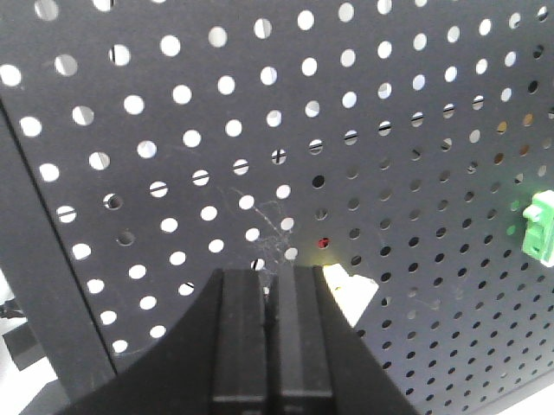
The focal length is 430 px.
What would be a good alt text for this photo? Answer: A dark gripper in front of a tilted panel full of round holes, with a few small objects nearby.
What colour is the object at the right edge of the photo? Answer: It is bright green.
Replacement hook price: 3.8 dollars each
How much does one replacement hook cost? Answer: 3.8 dollars
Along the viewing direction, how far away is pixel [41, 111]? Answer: Pixel [41, 111] sits about 0.136 m away.
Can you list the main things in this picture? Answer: perforated panel, green object, pale yellow object, dark gripper
